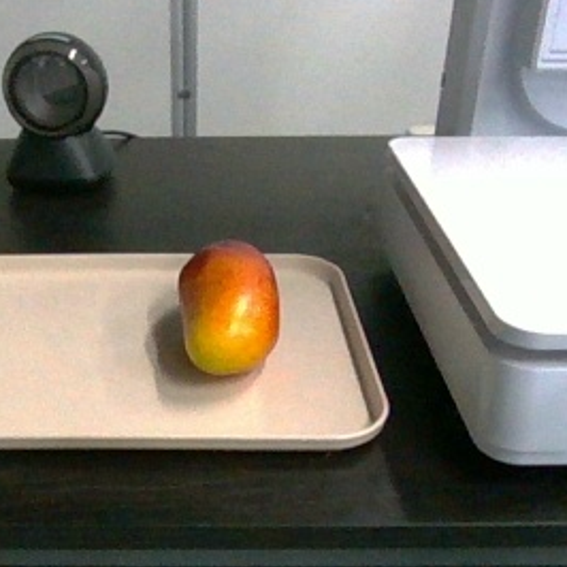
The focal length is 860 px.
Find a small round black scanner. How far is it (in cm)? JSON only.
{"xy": [56, 111], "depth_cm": 75.2}
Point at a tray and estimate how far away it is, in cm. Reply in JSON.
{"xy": [13, 367], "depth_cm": 52.1}
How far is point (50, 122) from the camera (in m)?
0.756
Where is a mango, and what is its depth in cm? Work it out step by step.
Position in the image: (229, 305)
Edge pixels: (180, 309), (280, 309)
Span in the image = 280 - 180 = 100 px
Physical span ≈ 5.8 cm
Distance from the camera = focal length × physical span / span in the image = 860 × 5.8 / 100 = 49.9 cm
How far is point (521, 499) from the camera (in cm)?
41.3
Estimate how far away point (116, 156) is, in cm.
85.3
